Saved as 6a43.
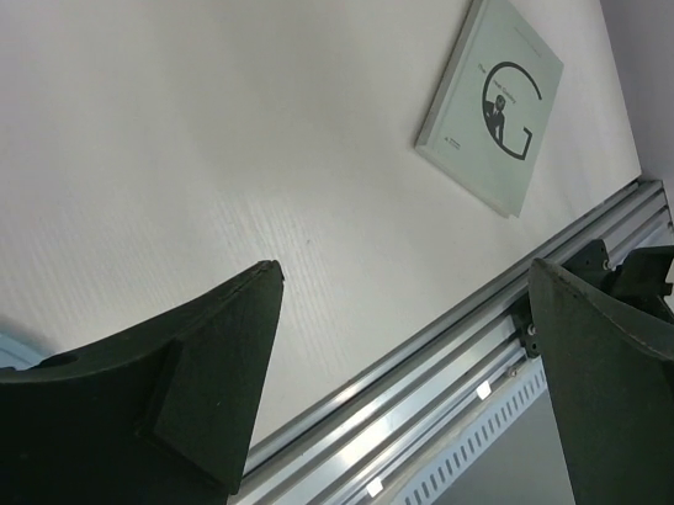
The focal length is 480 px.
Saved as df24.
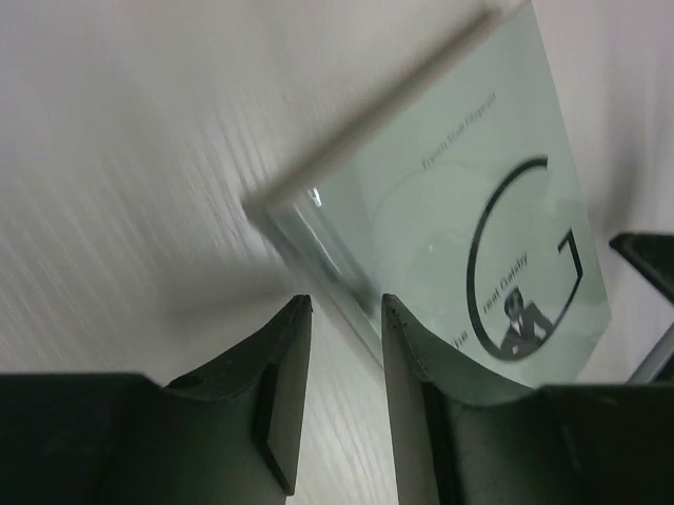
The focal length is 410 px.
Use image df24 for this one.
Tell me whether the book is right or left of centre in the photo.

right

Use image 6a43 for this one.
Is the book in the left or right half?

right

